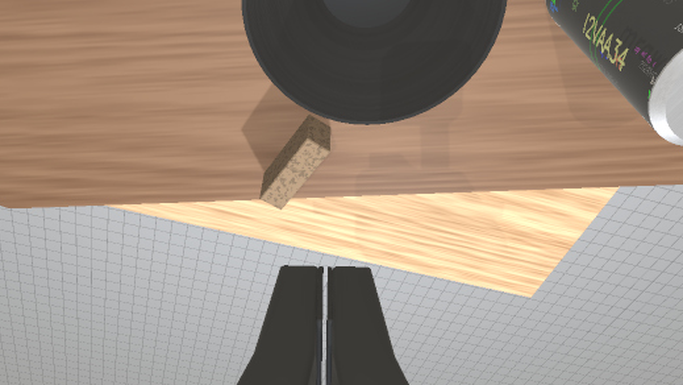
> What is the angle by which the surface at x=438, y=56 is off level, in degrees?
56
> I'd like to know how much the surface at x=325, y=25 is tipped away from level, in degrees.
53
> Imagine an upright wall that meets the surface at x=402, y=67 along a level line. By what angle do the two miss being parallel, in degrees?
35
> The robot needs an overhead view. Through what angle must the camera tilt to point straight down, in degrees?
38
